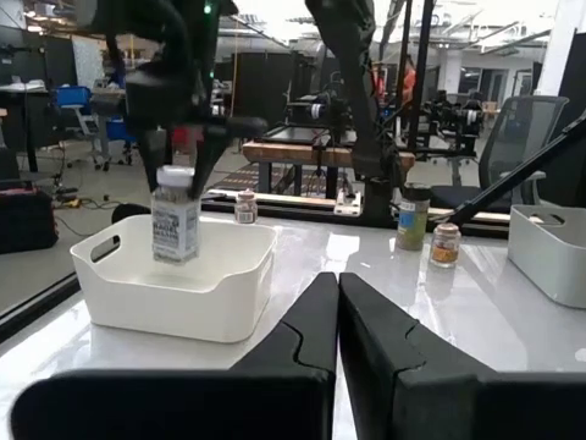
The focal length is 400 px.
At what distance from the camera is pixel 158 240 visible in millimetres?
432

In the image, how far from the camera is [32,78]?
379.7cm

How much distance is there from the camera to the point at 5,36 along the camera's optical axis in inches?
141.50

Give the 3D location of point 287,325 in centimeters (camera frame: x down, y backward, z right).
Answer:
(1.9, -7.2, -0.1)

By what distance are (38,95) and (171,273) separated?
4.225 meters

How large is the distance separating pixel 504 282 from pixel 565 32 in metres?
4.093

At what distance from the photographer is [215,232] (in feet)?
1.601

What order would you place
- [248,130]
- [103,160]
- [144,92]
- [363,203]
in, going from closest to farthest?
[144,92] < [248,130] < [363,203] < [103,160]

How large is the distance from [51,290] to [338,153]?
1.406 meters

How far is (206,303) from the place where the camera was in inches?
14.46

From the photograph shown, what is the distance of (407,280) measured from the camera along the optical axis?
53.1cm

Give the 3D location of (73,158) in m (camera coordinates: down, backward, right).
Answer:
(-0.760, -4.927, -2.700)

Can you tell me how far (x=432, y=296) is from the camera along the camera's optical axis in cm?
49.2

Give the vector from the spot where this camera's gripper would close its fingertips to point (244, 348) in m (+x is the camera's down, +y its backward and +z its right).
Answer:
(0.104, -0.273, -0.060)

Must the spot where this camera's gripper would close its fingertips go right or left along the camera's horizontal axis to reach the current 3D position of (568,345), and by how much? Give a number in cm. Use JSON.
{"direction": "right", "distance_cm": 27.4}

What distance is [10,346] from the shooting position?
37.8 cm

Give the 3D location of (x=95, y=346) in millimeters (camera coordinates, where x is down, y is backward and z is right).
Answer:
(121, -380, -188)

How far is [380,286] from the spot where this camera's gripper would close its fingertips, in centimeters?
42.2

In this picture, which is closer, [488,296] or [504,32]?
[488,296]

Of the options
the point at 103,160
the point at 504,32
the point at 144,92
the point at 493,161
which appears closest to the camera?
the point at 144,92

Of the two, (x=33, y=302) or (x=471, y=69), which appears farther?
(x=471, y=69)

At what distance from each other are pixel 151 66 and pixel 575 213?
2.091 feet

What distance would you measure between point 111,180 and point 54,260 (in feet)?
6.683

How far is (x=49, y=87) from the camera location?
389.3 cm

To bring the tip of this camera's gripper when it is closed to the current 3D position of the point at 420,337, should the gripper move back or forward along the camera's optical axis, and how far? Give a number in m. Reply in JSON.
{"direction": "back", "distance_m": 0.042}

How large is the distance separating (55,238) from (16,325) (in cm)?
271.6

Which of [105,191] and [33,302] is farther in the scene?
[105,191]
